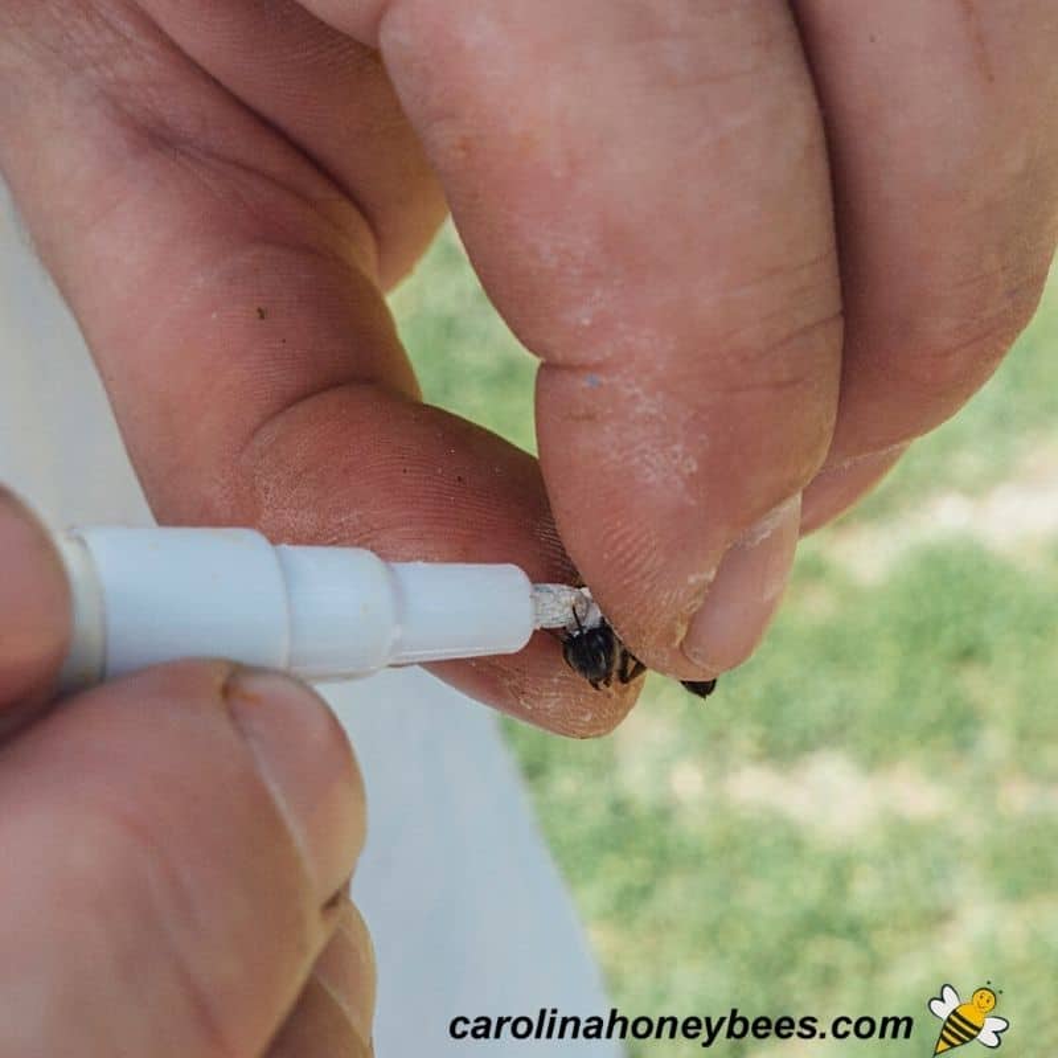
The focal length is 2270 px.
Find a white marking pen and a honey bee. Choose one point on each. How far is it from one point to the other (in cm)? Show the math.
White marking pen: pixel (287, 606), depth ≈ 16.2 cm
Honey bee: pixel (609, 653), depth ≈ 21.2 cm
Offset in the image plane ≈ 2.5 cm
Depth offset = 21.2 - 16.2 = 5.0 cm
Total distance = √(offset in the image plane² + depth offset²) = √(2.5² + 5.0²) = 5.6 cm
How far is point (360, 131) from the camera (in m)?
0.257
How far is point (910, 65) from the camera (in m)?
0.183
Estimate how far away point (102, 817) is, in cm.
14.6
